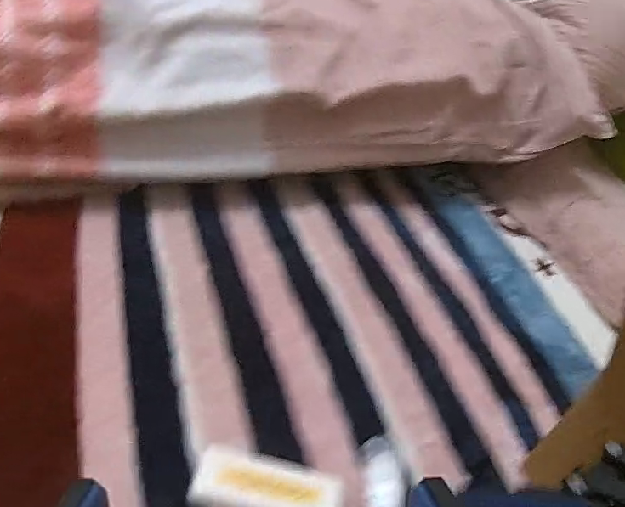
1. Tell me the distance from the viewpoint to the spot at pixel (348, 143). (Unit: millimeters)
538 millimeters.
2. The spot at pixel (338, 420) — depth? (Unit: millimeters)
329 millimeters.
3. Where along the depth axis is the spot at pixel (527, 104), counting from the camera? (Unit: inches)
23.1 inches.
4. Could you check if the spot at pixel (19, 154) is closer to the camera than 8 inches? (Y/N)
N.
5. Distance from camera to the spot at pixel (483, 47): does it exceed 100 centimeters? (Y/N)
N.
